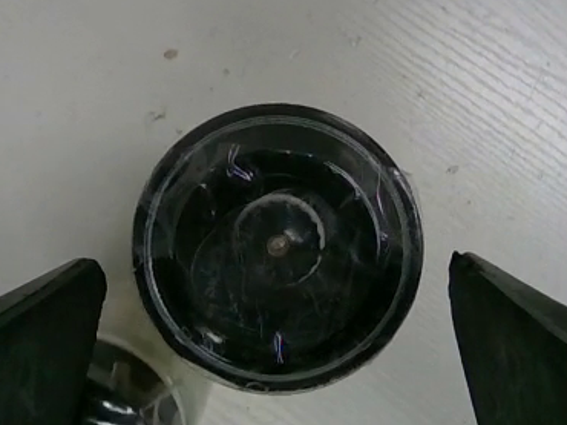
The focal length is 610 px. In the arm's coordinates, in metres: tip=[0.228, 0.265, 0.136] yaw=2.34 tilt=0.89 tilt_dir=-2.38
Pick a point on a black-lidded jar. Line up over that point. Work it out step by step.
Black-lidded jar: pixel (279, 255)
Spot straight below the gripper: (274, 268)
Error right in the picture ≈ 0.002 m
Error up in the picture ≈ 0.005 m
Picture right, in the arm's axes = (cos(yaw), sin(yaw)) = (cos(2.34), sin(2.34)) = (-0.696, 0.718)
Picture up, in the arm's axes = (-sin(yaw), cos(yaw)) = (-0.718, -0.696)
Move = error right × picture right + error up × picture up = 0.002 × (-0.696, 0.718) + 0.005 × (-0.718, -0.696) = (-0.005, -0.002) m
Goal = tip + move = (0.228, 0.265) + (-0.005, -0.002) = (0.223, 0.263) m
Length of the move = √((-0.005)² + (-0.002)²) = 0.005 m
Lined up before moving (within 0.02 m)? 0.005 < 0.02, so yes
